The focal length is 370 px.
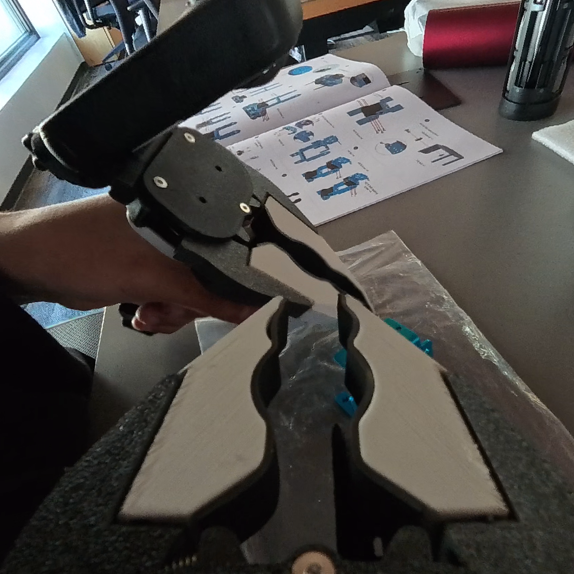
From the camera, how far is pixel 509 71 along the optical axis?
39.4cm

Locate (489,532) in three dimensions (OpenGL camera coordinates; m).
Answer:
(0.033, -0.040, -0.052)

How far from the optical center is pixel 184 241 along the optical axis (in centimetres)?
17.1

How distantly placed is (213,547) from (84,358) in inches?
10.79

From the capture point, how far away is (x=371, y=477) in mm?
64

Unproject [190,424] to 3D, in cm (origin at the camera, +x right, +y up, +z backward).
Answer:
(-2.0, -3.0, -7.8)

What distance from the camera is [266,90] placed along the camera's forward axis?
58.7 centimetres

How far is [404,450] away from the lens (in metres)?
0.068

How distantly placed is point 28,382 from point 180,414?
0.617ft

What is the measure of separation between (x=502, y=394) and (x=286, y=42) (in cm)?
19.3

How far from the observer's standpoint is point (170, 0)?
129.0cm

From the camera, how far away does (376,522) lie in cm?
6.8

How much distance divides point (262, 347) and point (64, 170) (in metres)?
0.131

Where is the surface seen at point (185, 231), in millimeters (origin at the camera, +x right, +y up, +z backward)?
(-43, 22, -173)

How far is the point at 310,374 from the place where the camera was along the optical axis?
0.232 m

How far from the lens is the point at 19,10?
394.9 centimetres
